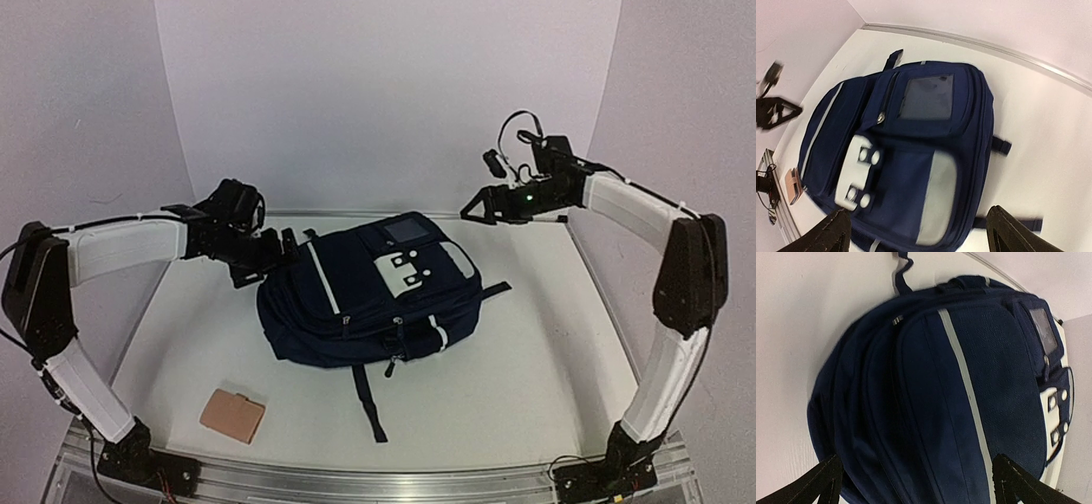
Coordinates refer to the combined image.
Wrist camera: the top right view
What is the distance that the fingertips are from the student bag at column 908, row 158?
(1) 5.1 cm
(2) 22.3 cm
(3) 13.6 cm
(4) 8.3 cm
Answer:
3
